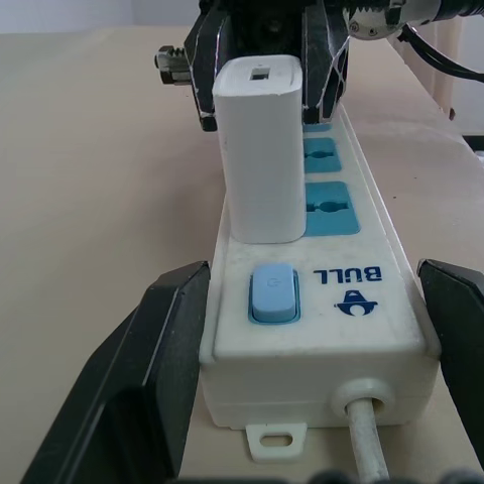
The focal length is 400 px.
Sanity check: how long is the white charger really? In cm, please. Leave out the unit.
Answer:
5.5
gripper aperture needed for the white charger? In cm, please. Leave out the unit.
Answer:
2.1
How far away does the white charger sit from the point where this was shot? In cm, please. Leave out the unit.
Answer:
10.0
